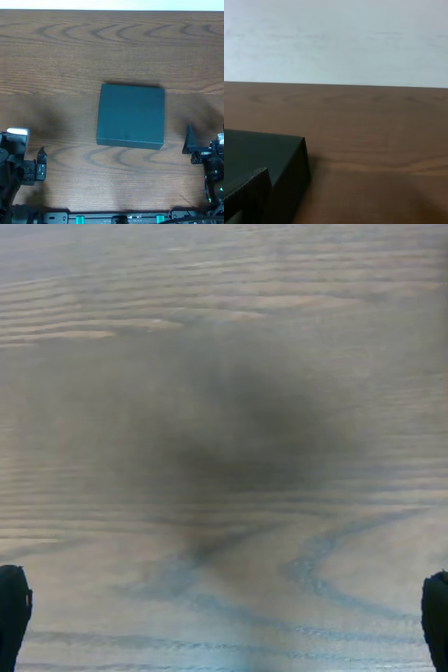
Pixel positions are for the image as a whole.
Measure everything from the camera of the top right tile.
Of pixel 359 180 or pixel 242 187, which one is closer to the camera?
pixel 242 187

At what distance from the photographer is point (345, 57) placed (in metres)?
0.56

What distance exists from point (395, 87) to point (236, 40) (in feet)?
1.53

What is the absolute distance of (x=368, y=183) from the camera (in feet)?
0.99

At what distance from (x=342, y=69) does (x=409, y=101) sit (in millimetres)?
209

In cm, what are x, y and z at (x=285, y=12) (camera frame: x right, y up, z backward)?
(-12.5, 25.0, -52.8)

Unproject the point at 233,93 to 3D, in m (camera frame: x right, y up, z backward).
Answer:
(-0.281, 0.053, -0.607)

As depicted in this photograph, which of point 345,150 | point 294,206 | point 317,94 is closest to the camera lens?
point 294,206

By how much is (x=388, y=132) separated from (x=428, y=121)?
10.5 cm

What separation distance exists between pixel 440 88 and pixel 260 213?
1.963 ft

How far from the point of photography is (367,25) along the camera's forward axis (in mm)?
504

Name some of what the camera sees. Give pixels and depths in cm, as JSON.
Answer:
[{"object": "white wall", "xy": [368, 37], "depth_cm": 51.9}]

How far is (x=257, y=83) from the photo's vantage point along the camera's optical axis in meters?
0.66

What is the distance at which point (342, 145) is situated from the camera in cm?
37.9

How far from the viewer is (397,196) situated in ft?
0.90

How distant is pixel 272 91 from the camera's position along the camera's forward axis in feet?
1.98

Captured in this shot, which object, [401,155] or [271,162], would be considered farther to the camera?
[401,155]

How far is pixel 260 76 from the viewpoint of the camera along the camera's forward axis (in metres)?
0.64
